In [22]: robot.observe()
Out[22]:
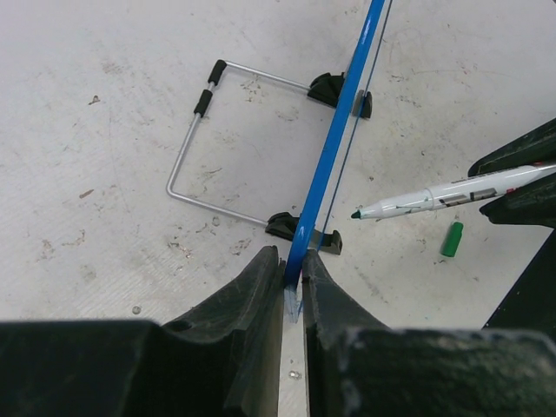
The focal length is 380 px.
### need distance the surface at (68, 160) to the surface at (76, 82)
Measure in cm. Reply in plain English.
I'd say 8.0 centimeters.

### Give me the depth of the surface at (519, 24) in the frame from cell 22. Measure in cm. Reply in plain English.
53.0 centimeters from the camera.

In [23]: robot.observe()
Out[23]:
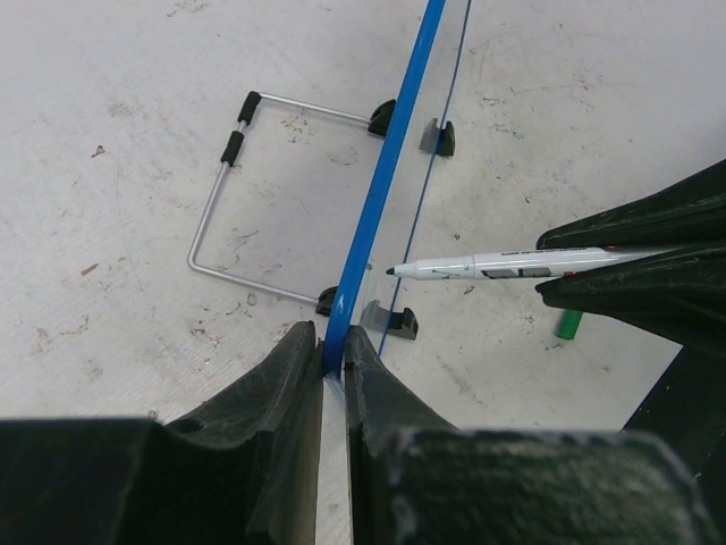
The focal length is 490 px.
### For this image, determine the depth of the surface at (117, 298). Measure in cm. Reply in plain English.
32.8 centimeters.

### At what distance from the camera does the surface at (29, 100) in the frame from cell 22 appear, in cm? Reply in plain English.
Depth: 34.9 centimeters.

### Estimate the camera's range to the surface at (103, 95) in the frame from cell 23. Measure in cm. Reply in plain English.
Around 37.3 centimeters.

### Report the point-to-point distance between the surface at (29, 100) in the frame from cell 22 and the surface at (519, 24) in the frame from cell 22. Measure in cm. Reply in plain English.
My estimate is 63.1 centimeters.

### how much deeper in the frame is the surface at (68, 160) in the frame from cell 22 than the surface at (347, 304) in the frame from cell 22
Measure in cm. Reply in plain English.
Approximately 25.3 centimeters.

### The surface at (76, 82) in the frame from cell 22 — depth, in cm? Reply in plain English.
36.3 centimeters or so.

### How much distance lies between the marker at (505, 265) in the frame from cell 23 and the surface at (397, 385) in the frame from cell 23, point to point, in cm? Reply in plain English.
It's about 10.0 centimeters.

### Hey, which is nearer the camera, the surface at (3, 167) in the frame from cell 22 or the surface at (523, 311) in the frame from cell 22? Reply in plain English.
The surface at (3, 167) in the frame from cell 22.

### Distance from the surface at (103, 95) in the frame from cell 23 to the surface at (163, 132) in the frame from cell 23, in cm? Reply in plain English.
Approximately 5.5 centimeters.

